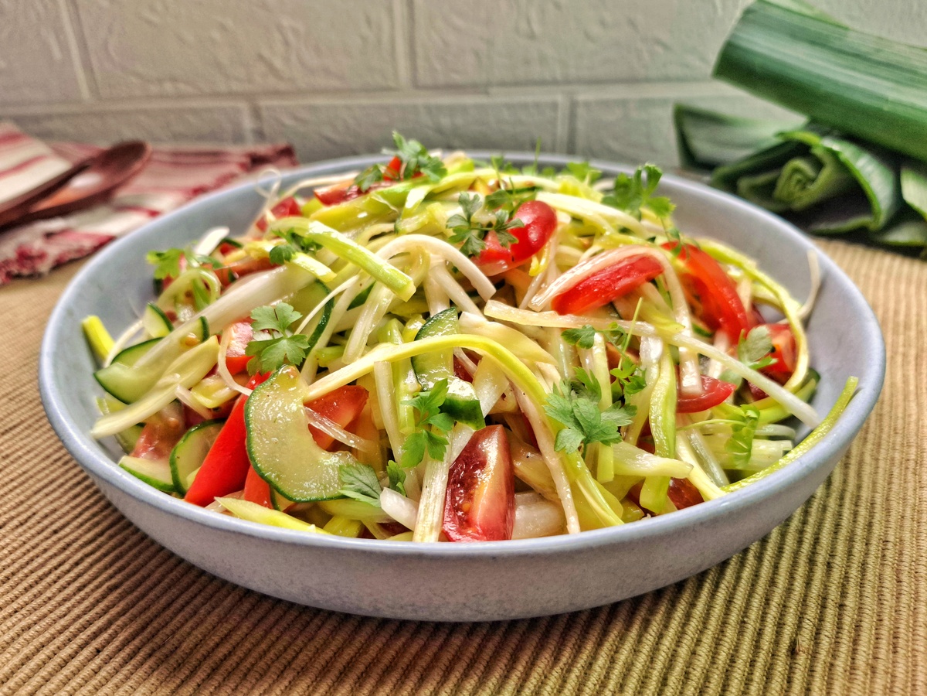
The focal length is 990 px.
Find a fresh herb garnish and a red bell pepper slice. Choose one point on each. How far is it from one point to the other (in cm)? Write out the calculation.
Fresh herb garnish: pixel (585, 414), depth ~ 27.6 cm
Red bell pepper slice: pixel (225, 458), depth ~ 28.8 cm
Offset in the image plane ~ 10.4 cm
Depth offset = 28.8 - 27.6 = 1.2 cm
Distance = sqrt(offset in the image plane**2 + depth offset**2) = sqrt(10.4**2 + 1.2**2) = 10.5 cm
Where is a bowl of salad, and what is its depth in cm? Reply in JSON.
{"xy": [462, 380], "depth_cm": 29.1}
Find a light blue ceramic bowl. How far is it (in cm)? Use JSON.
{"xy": [480, 562], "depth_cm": 23.0}
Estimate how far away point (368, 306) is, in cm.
31.1
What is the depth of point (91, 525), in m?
0.30
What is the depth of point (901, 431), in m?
0.33
